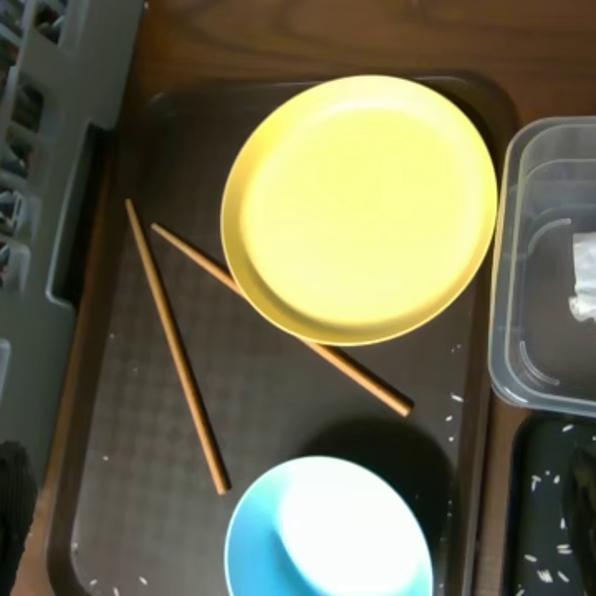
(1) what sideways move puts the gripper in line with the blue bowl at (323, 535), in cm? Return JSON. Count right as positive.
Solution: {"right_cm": 1.9}
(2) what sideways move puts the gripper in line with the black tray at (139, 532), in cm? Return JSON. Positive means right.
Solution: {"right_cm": -11.1}
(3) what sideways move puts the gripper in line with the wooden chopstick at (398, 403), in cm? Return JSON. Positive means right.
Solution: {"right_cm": 6.6}
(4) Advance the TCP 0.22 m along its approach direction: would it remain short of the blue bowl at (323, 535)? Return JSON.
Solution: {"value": false}
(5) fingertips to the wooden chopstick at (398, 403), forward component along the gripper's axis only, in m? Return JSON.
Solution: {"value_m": 0.210}
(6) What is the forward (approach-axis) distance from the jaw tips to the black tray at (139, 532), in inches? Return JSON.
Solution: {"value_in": 8.2}
